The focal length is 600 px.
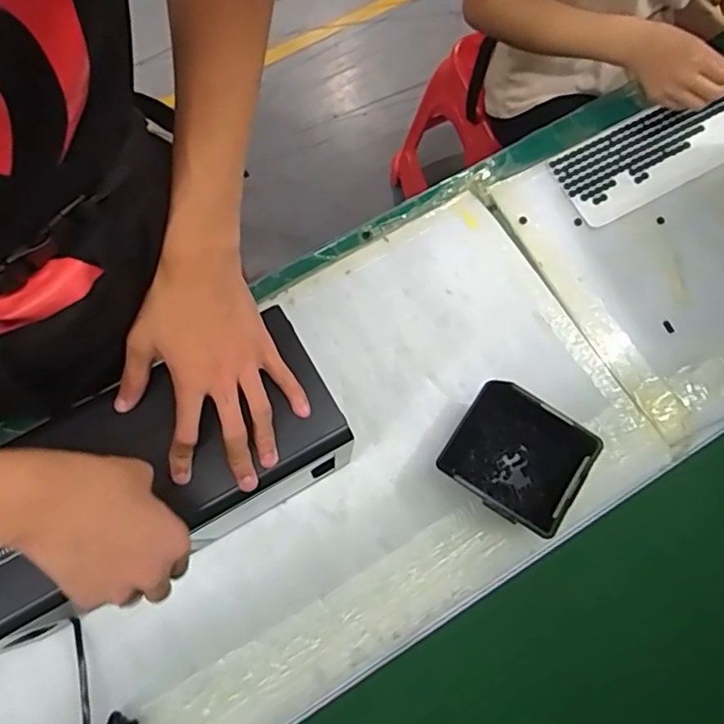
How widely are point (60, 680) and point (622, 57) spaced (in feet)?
3.178

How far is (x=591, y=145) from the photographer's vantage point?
0.793 m

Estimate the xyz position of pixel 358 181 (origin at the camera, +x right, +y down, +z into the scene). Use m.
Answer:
(-0.010, -0.490, 1.638)

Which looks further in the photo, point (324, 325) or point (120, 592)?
point (324, 325)

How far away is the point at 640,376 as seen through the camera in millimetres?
710

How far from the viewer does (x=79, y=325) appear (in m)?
0.415

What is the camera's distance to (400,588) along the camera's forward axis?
63.3 centimetres

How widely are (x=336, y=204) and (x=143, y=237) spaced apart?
50.98 inches

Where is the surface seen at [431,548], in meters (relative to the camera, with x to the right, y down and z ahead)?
(0.075, 0.200, 0.646)

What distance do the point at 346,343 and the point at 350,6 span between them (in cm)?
153.6

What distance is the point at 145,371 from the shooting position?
1.505ft

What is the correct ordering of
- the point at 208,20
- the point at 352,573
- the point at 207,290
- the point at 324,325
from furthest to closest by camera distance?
the point at 324,325, the point at 352,573, the point at 207,290, the point at 208,20

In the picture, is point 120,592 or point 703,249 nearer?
point 120,592

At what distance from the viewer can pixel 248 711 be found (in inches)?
23.61

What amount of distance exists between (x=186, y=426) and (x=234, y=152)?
0.648 feet

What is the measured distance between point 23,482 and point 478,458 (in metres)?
0.461

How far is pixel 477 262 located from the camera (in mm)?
734

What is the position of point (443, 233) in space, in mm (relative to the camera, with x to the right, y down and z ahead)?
(99, -157, 737)

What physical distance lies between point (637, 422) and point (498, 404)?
17.9 centimetres

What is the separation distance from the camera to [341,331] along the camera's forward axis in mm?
704

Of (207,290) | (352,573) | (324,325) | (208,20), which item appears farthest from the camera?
(324,325)

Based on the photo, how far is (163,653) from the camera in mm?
609
